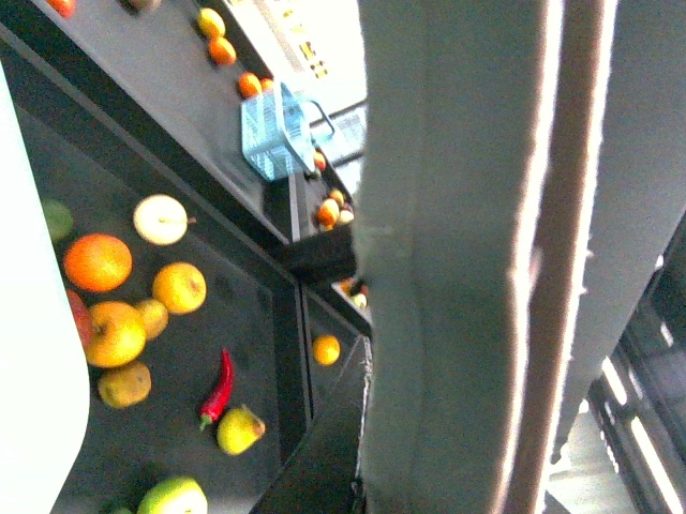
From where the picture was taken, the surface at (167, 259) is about 0.730 m away.
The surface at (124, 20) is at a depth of 0.871 m.
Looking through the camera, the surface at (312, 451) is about 0.069 m away.
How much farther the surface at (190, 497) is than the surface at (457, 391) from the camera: 0.472 m.
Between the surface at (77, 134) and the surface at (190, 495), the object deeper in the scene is the surface at (77, 134).
